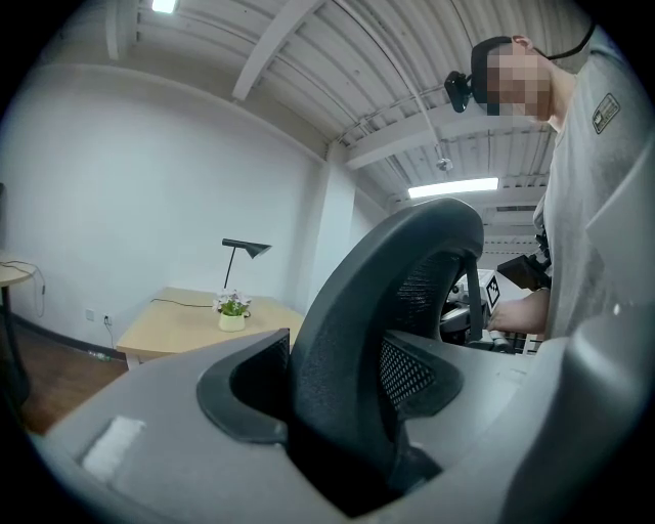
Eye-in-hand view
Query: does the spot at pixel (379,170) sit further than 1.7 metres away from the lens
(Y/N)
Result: Y
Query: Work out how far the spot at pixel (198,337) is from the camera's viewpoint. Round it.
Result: 0.5 metres
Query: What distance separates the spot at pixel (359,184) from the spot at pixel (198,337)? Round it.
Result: 2.8 metres
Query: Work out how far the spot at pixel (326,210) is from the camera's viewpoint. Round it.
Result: 1.8 metres
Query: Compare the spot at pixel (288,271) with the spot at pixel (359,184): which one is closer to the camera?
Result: The spot at pixel (288,271)
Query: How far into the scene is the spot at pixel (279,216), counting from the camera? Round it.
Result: 1.6 metres
